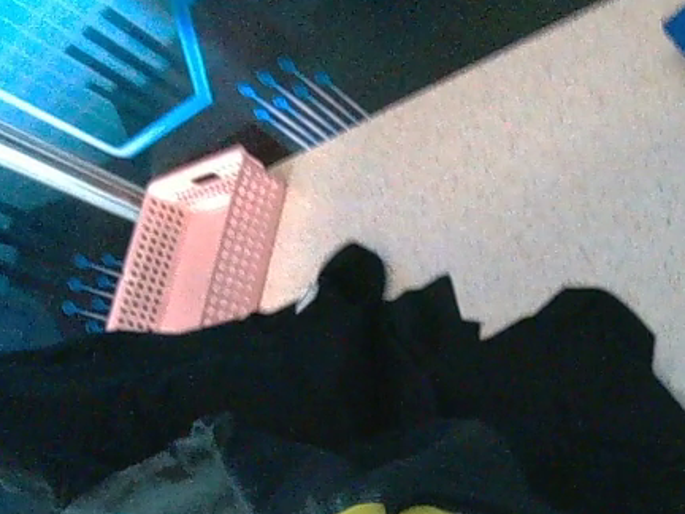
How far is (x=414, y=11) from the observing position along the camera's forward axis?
0.644 m

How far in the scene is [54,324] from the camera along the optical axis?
90.0 cm

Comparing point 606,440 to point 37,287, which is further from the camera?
point 37,287

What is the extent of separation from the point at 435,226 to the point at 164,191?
505mm

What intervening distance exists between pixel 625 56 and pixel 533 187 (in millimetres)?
142

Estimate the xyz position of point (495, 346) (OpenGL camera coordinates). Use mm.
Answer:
(133, -78, -527)

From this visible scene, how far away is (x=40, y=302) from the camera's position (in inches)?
35.20

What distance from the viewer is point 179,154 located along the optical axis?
92.0cm

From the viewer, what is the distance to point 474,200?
0.622 m

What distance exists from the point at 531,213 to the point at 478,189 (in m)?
0.075

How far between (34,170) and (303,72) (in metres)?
0.441

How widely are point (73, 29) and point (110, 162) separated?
0.878 feet

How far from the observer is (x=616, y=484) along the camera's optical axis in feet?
1.267

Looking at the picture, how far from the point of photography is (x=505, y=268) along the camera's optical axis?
565mm

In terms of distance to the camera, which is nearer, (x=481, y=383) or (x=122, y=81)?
(x=481, y=383)

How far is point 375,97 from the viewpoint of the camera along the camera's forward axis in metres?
0.764

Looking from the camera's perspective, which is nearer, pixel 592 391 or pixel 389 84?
pixel 592 391

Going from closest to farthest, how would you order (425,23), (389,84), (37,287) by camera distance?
1. (425,23)
2. (389,84)
3. (37,287)

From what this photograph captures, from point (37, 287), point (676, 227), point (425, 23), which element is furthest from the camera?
point (37, 287)

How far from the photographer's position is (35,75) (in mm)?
797

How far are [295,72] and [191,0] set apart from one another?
13.5 centimetres

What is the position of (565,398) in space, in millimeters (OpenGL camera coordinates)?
(170, -108, -456)

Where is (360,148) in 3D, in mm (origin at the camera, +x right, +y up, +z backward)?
(24, 134, -785)
